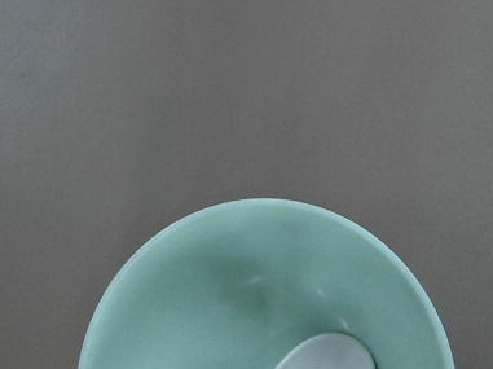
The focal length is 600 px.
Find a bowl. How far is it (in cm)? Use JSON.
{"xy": [246, 279], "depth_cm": 26.4}
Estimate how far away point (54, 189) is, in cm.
33.8
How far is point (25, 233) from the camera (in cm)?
32.9
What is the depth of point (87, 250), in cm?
31.5
